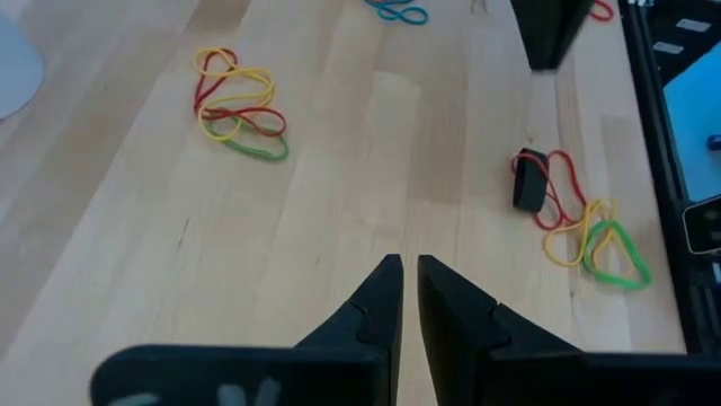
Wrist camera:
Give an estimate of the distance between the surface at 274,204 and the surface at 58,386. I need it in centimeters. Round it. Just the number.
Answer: 17
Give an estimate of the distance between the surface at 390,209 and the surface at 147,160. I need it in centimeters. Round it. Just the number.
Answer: 20
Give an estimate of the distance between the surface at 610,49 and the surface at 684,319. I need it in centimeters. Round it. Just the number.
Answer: 30
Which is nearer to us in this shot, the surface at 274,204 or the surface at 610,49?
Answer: surface at 274,204
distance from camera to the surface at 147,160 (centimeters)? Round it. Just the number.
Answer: 29
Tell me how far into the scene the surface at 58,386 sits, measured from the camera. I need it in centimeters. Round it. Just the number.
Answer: 22
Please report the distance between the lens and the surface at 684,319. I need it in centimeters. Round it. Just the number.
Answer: 29
